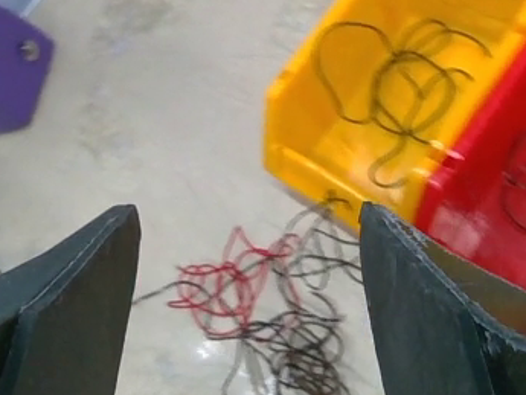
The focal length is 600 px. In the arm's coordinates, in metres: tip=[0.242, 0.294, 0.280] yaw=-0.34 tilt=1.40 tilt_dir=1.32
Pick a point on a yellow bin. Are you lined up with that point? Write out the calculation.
Yellow bin: at (369, 104)
Going straight down, the gripper lands at: (437, 365)
Offset right in the picture: about -0.021 m
Offset up in the picture: about 0.182 m
Picture right, in the arm's axes = (cos(yaw), sin(yaw)) = (cos(-0.34), sin(-0.34)) = (0.943, -0.333)
Picture up, in the arm's axes = (-sin(yaw), cos(yaw)) = (0.333, 0.943)
Move = offset right * picture right + offset up * picture up = -0.021 * (0.943, -0.333) + 0.182 * (0.333, 0.943) = (0.041, 0.179) m
Goal = tip + move = (0.242, 0.294) + (0.041, 0.179) = (0.283, 0.473) m
Distance to move = sqrt(0.041^2 + 0.179^2) = 0.184 m
Lined up (within 0.02 m)? 0.184 >= 0.02, so no
